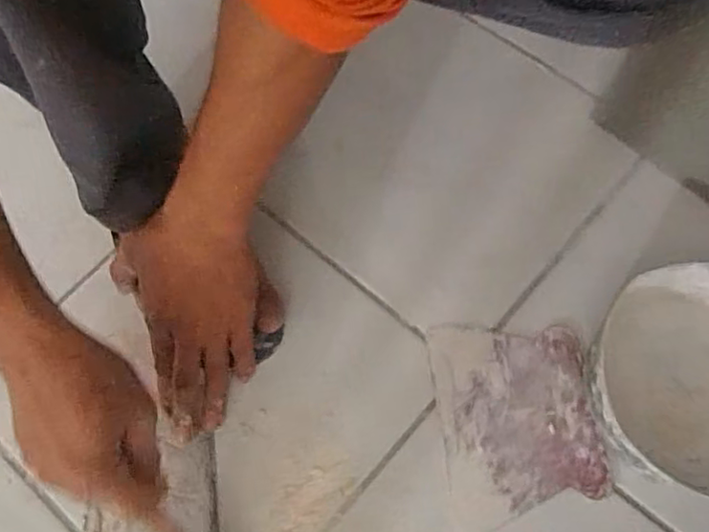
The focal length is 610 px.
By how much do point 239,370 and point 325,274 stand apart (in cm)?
11.9

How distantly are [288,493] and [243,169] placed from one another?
25.8cm

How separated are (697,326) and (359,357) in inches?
10.99

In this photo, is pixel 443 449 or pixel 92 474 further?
pixel 443 449

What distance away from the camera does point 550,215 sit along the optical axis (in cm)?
58.8

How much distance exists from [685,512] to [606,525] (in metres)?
0.060

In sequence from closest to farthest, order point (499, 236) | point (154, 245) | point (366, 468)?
point (154, 245), point (366, 468), point (499, 236)

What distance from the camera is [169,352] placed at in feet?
1.511

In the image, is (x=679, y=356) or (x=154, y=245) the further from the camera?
(x=679, y=356)

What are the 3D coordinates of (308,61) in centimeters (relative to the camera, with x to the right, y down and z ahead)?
(-2.6, -10.9, 33.9)

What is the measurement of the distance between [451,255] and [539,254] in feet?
0.258

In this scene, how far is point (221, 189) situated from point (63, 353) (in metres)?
0.135

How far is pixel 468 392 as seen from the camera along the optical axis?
51.0 centimetres

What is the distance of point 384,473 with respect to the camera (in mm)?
481

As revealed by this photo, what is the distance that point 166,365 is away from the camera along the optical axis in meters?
0.462

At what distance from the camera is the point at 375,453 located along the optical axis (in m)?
0.488

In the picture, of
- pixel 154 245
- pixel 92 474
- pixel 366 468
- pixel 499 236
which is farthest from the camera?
pixel 499 236

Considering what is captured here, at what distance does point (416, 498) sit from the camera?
1.557 ft

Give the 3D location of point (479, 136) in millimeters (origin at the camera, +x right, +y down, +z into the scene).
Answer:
(117, -122, 611)

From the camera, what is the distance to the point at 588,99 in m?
0.620

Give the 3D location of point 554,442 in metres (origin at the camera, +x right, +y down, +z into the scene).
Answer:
(0.158, 0.142, 0.496)

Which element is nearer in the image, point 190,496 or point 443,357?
point 190,496

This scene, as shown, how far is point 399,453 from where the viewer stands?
489mm
